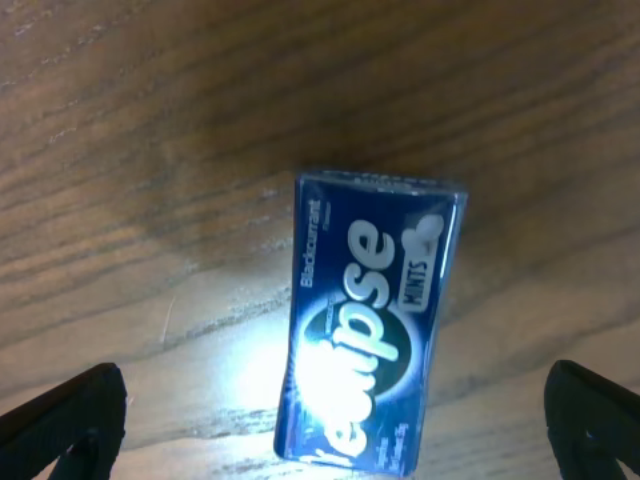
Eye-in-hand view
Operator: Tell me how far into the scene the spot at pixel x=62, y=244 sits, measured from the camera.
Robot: Along the camera's viewing axis, the spot at pixel x=62, y=244 is 13.2 cm out.
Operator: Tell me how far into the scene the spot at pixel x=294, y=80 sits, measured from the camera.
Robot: Along the camera's viewing axis, the spot at pixel x=294, y=80 is 11.4 cm out.
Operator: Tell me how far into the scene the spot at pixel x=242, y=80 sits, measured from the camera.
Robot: Along the camera's viewing axis, the spot at pixel x=242, y=80 is 11.5 cm out.
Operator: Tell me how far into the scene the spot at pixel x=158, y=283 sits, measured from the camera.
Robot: Along the camera's viewing axis, the spot at pixel x=158, y=283 is 13.2 cm out.
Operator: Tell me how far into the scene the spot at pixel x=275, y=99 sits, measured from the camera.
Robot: Along the camera's viewing axis, the spot at pixel x=275, y=99 is 11.5 cm out.
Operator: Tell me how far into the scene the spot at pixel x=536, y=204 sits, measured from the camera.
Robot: Along the camera's viewing axis, the spot at pixel x=536, y=204 is 11.5 cm out.
